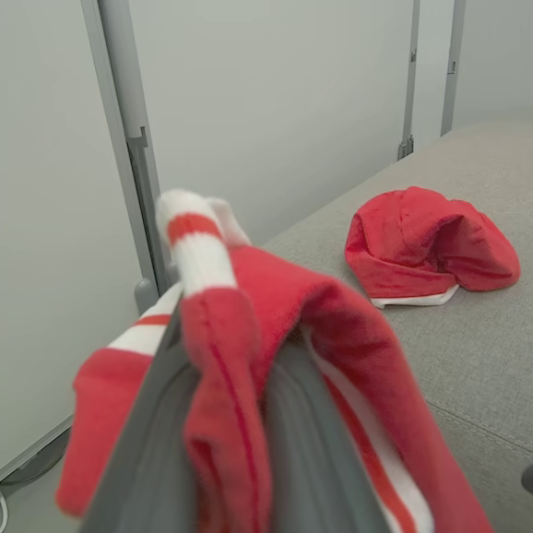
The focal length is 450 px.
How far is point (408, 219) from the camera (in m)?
0.458
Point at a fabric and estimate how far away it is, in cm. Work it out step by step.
Position in the image: (430, 247)
Edges: (412, 186), (443, 303)
Size in pixels = √((443 − 412)² + (303 − 186)²) = 121 px
Physical size ≈ 12.8 cm
Depth = focal length × physical size ÷ size in pixels = 450 × 12.8 ÷ 121 = 47.6 cm
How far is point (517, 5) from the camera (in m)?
1.132
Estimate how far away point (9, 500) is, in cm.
70.8
